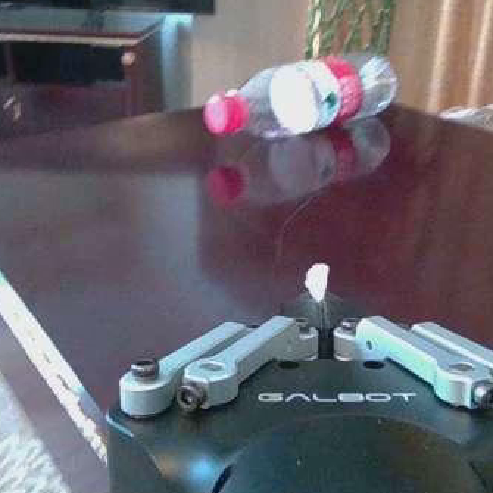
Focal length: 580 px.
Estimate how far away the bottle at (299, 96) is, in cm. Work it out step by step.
Physical size ≈ 6.1 cm
Endpoints: (292, 64), (307, 132)
Apparent size = √((307 − 292)² + (132 − 64)²) = 70 px
Depth = focal length × physical size ÷ apparent size = 580 × 6.1 ÷ 70 = 50.5 cm
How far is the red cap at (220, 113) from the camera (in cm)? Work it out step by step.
Physical size ≈ 3.7 cm
Endpoints: (203, 113), (247, 113)
Apparent size = 247 − 203 = 44 px
Depth = focal length × physical size ÷ apparent size = 580 × 3.7 ÷ 44 = 48.8 cm
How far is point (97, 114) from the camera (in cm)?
228.8
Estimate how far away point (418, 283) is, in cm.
30.9
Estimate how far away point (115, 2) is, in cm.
217.7
